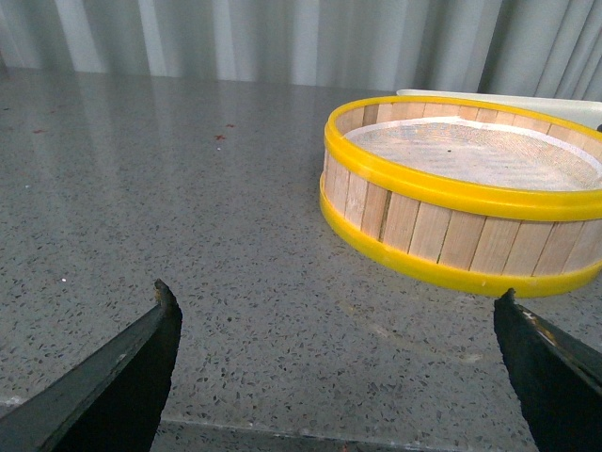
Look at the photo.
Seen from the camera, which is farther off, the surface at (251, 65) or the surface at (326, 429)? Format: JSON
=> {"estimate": "surface at (251, 65)"}
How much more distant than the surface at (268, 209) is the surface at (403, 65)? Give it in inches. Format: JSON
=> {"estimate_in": 15.6}
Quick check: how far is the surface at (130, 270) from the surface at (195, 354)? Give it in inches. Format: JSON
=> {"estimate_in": 3.2}
